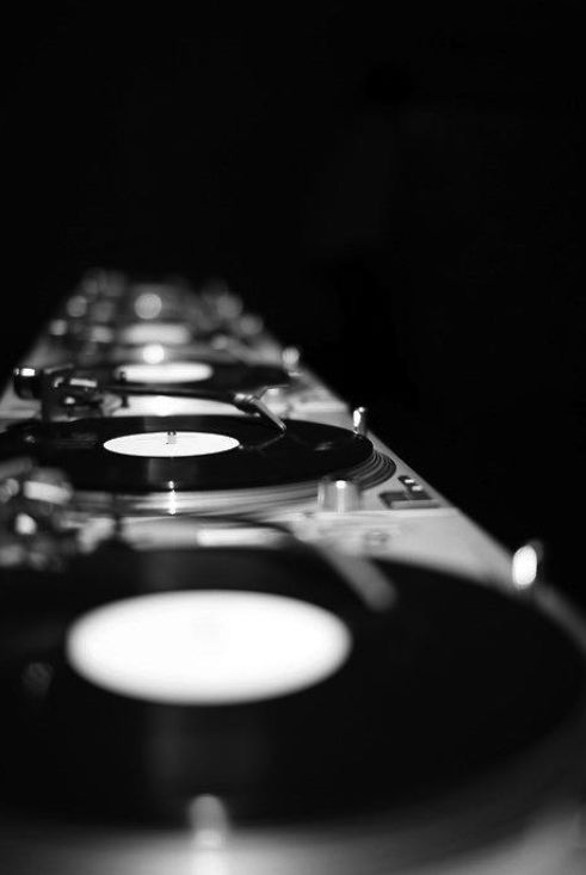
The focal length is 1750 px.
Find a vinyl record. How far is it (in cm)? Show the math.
Pixel: (189, 373)
Opposite edges: (76, 370), (289, 377)
Apparent span = √((289 − 76)² + (377 − 370)²) = 213 px
Real span ≈ 29.0 cm
Depth = focal length × real span ÷ apparent span = 1750 × 29.0 ÷ 213 = 238.3 cm
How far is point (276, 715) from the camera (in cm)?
82.6
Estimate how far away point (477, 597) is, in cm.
98.1
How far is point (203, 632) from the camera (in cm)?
101.9
